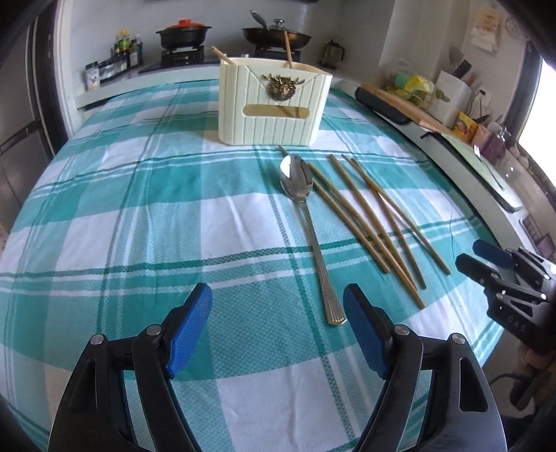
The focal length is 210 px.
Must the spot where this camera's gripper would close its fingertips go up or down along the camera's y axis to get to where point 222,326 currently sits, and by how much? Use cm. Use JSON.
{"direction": "down", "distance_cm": 3.5}

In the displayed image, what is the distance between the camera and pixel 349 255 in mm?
202

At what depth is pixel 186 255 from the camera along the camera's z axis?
0.578 feet

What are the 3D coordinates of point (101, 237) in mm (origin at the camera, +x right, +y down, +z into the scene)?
(-181, 8, 168)

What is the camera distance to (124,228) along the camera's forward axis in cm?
18.1

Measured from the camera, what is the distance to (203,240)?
188 mm

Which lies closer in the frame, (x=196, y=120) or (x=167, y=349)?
(x=167, y=349)

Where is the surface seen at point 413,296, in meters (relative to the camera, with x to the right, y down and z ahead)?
(0.138, 0.066, 0.177)

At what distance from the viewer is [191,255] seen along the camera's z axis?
17.6cm

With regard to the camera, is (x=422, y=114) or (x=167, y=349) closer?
(x=167, y=349)

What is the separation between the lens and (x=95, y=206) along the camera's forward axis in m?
0.191

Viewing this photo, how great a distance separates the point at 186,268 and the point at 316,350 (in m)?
0.123

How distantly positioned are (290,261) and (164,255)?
4.45 inches

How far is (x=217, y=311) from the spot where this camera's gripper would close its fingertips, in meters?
0.055

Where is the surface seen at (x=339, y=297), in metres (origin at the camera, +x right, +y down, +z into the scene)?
(0.054, 0.057, 0.171)

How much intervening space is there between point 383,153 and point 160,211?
397mm

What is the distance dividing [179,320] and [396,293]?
0.617 feet

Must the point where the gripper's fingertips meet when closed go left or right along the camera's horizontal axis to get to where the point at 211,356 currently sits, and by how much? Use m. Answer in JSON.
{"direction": "left", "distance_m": 0.045}

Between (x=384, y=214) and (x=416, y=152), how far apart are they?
315mm

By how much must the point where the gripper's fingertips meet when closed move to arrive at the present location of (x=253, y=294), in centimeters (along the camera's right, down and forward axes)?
(-1.8, 1.5, 3.2)

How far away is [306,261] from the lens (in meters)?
0.191

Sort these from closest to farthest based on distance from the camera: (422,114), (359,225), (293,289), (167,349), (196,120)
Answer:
(167,349) < (293,289) < (359,225) < (196,120) < (422,114)

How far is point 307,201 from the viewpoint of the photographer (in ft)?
0.797

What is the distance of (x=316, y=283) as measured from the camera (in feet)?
0.582

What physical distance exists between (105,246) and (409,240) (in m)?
0.340

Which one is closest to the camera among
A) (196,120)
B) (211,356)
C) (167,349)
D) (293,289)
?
(167,349)

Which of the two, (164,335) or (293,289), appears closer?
(164,335)
